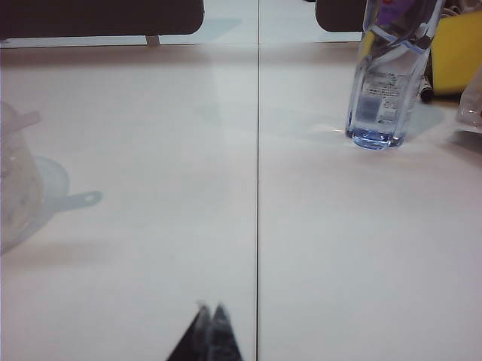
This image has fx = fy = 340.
Is the bottle seen at (399,26) positioned to the left or right of the gripper in this frame?
Answer:
The bottle seen at (399,26)? right.
How far up or down in the gripper frame must the TCP shift to be aligned with the bottle seen at (399,26)?
Answer:
Offset is 3.9cm up.
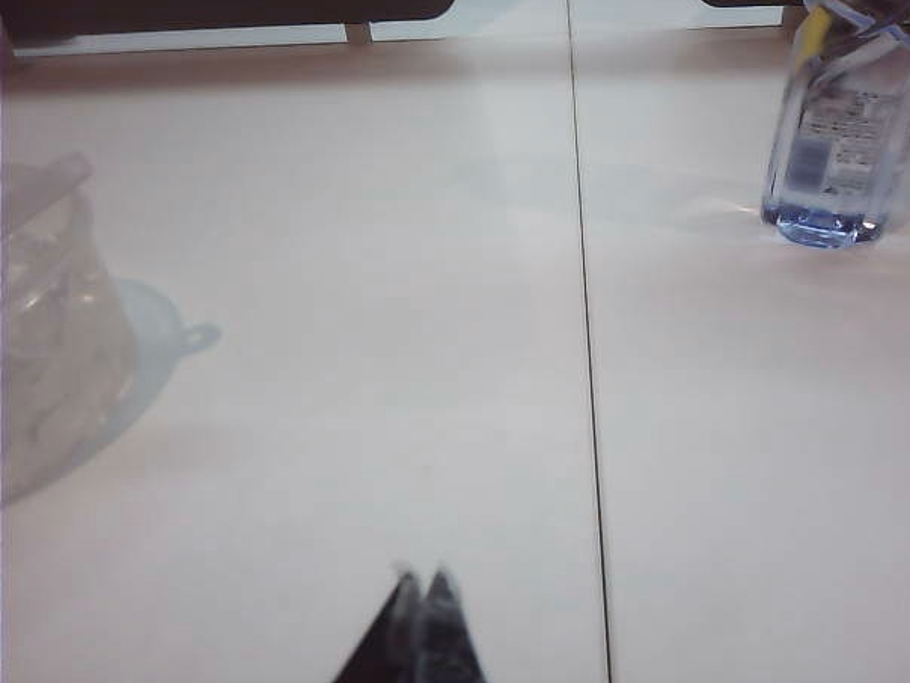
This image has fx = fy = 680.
Is the bottle seen at (882,12) positioned to the left or right of the gripper in this frame?
Answer:
The bottle seen at (882,12)? right.
How far up or down in the gripper frame must the TCP shift to be aligned with the bottle seen at (882,12)?
Answer:
Offset is 4.0cm up.
